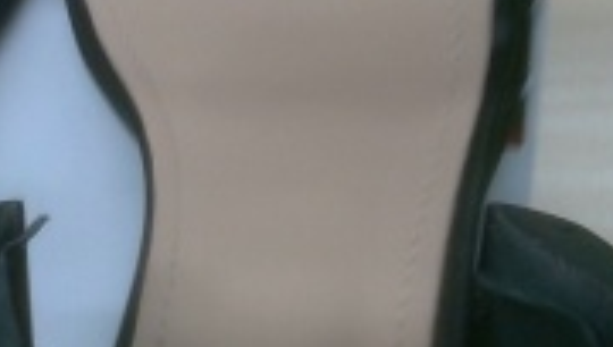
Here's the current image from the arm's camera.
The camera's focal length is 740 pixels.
Of the spot at 8,175 and the spot at 349,73, which lies nearer to the camera? Tell me briefly.
Should be the spot at 349,73.
How far apart are the sandal at 294,212 and the spot at 8,175 in real space, point to point? Tell me briefly.
approx 7.6 cm
Give me the depth of the sandal at 294,212. Tell me briefly.
I'd estimate 12.9 cm.
distance camera the spot at 492,301
Tell me briefly.
It's roughly 9.4 cm from the lens.
